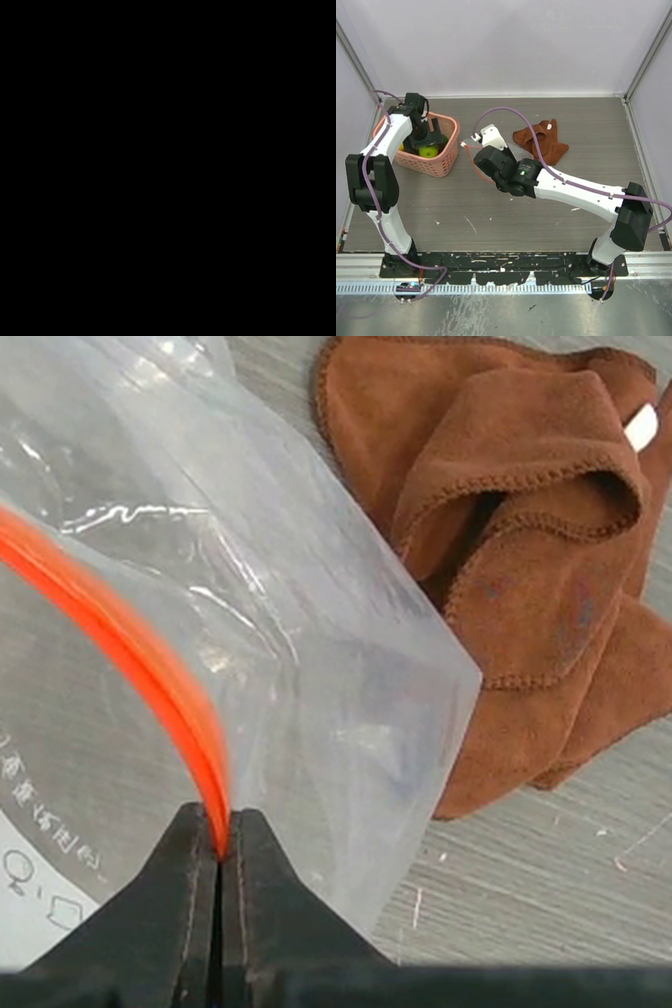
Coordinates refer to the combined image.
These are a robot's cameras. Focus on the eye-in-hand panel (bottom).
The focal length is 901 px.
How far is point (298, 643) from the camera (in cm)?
35.0
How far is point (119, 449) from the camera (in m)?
0.34
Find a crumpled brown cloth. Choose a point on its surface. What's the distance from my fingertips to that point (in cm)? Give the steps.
Where the fingertips would meet: pixel (219, 826), depth ≈ 14.9 cm
Crumpled brown cloth: pixel (520, 595), depth ≈ 35.7 cm
Forward = object depth − fingertip depth = 35.7 − 14.9 = 20.8 cm
Right of the fingertips ≈ 11.7 cm
Down from the fingertips ≈ -6.7 cm
Distance = √(forward² + right² + down²) = √(20.8² + 11.7² + (-6.7)²) = 24.8 cm
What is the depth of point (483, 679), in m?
0.36
